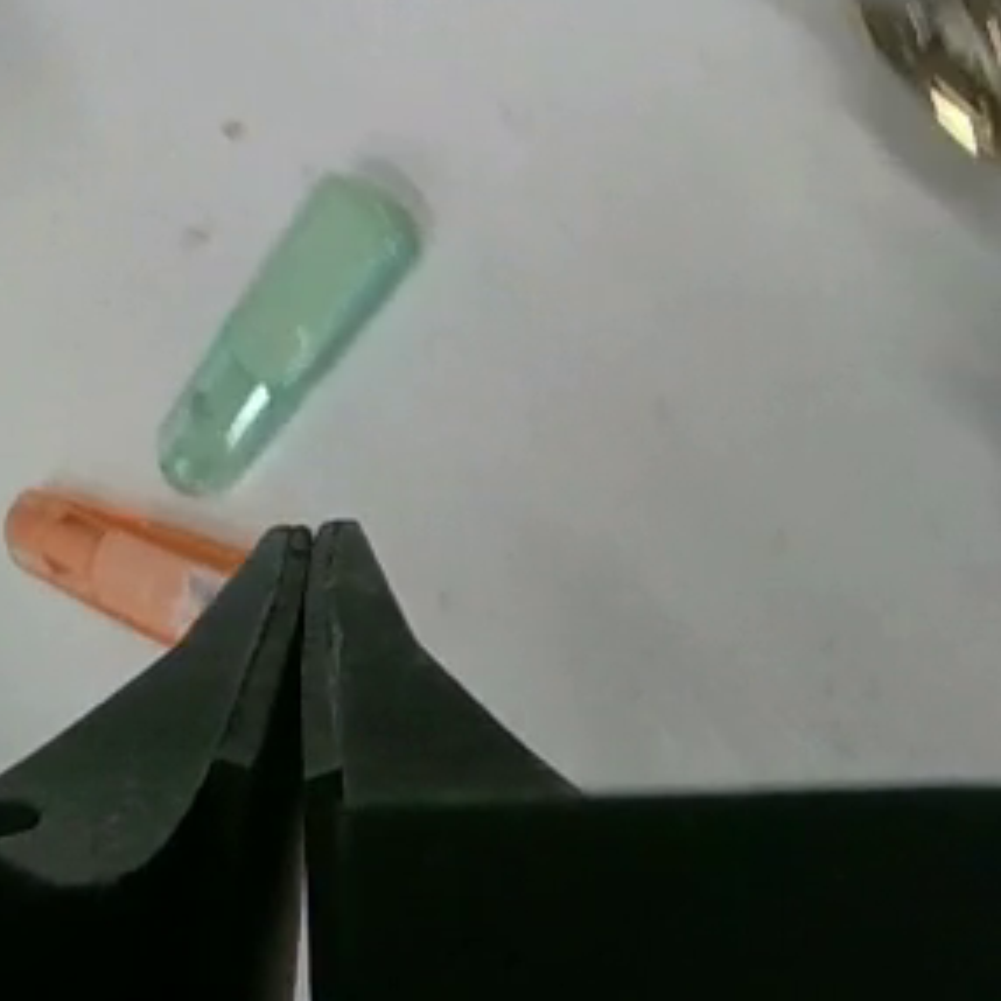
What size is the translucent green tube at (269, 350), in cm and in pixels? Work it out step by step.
Real span ~ 8.4 cm
Edges: (172, 481), (389, 192)
Span in the image = sqrt((389 - 172)**2 + (481 - 192)**2) = 361 px
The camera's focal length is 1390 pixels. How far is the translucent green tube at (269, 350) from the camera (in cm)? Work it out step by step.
Depth = focal length * real span / span in the image = 1390 * 8.4 / 361 = 32.3 cm
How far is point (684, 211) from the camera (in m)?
0.268
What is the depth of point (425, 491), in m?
0.296
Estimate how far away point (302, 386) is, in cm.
31.3
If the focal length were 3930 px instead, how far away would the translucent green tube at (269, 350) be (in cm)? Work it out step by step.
Depth = focal length * real span / span in the image = 3930 * 8.4 / 361 = 91.4 cm
